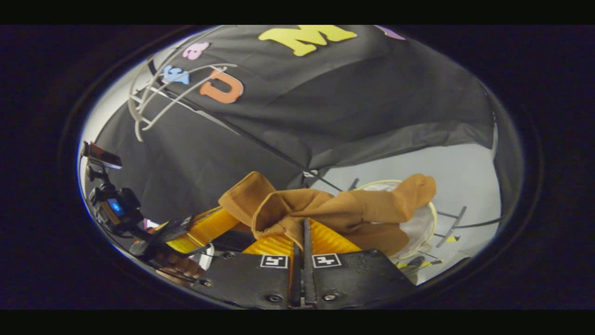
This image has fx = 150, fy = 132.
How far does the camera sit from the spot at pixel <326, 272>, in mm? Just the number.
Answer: 64
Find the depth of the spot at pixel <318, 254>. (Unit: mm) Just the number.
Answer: 89
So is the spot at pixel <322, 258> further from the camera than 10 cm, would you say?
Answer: No
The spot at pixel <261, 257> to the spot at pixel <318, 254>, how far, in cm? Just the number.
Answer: 3.7
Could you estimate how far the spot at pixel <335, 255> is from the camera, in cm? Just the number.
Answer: 7.8
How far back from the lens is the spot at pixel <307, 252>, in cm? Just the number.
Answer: 8.9
